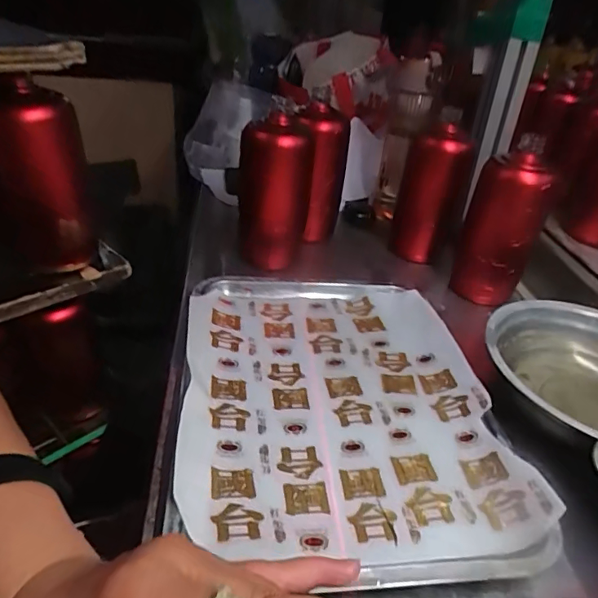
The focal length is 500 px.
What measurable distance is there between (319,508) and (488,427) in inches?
6.35

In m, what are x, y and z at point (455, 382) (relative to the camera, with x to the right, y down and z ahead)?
(0.145, 0.077, 0.452)

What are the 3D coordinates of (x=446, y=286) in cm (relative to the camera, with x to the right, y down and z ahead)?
(19.1, -1.5, 63.5)

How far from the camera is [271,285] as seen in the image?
56.6cm

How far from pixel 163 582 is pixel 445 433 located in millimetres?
290

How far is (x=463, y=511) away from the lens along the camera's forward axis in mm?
346

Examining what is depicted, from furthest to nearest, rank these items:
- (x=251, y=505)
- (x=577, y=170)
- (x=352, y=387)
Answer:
1. (x=577, y=170)
2. (x=352, y=387)
3. (x=251, y=505)

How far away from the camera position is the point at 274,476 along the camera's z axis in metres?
0.360

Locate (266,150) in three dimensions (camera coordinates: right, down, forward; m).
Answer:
(-0.037, -0.169, 0.575)

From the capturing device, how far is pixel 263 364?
0.468 m

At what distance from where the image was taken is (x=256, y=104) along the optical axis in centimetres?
84.6

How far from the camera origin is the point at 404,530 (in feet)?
1.084

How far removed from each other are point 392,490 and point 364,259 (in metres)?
0.413

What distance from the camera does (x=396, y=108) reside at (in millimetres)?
829

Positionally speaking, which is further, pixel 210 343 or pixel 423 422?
pixel 210 343

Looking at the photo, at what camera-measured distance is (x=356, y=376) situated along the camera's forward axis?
1.530 feet

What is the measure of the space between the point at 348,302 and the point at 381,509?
0.878ft

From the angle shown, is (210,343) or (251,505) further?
(210,343)

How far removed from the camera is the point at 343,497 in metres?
0.349

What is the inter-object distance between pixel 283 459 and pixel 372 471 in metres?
0.069

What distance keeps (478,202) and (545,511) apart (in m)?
0.386

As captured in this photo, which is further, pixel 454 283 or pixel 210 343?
pixel 454 283

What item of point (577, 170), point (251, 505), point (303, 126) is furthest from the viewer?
point (577, 170)
